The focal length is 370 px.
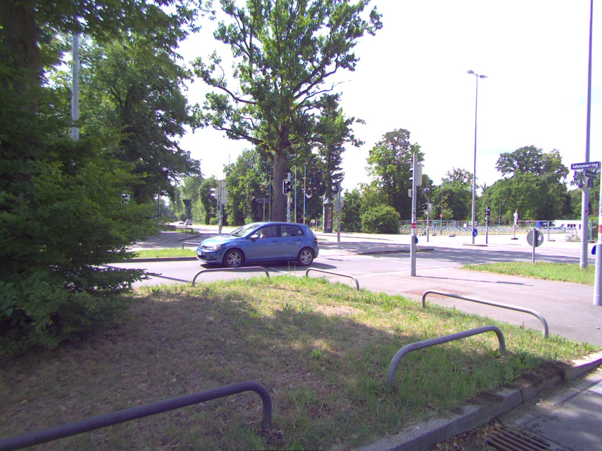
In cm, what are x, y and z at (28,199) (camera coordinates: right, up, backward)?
(-240, 23, -314)

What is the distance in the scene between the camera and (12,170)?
11.9 feet

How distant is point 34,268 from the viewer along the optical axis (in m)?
3.34

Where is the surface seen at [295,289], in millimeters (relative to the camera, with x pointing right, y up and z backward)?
(-107, -1208, -7301)

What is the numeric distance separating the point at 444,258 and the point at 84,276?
1422 centimetres

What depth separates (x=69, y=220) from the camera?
357 cm

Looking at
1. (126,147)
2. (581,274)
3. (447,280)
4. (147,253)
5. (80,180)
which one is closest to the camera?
(80,180)

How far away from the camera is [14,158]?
3.75 meters

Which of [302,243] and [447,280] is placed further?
[302,243]

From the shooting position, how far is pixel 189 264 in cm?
1130

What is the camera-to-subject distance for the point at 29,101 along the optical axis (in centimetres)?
394

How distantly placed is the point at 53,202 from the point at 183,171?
31402mm

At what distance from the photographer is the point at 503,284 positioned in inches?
354

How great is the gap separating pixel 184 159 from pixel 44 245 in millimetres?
30476

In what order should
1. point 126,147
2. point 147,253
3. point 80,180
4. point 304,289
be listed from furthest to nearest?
1. point 126,147
2. point 147,253
3. point 304,289
4. point 80,180

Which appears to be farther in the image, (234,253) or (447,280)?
(234,253)

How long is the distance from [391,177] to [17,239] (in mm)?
79685

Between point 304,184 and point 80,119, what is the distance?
2741 inches

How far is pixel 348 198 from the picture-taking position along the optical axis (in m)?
60.9

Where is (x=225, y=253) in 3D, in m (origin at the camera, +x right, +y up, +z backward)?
(-2.31, -0.83, -11.22)

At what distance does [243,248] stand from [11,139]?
8.04m

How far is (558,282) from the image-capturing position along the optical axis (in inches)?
377

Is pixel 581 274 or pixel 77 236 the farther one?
pixel 581 274
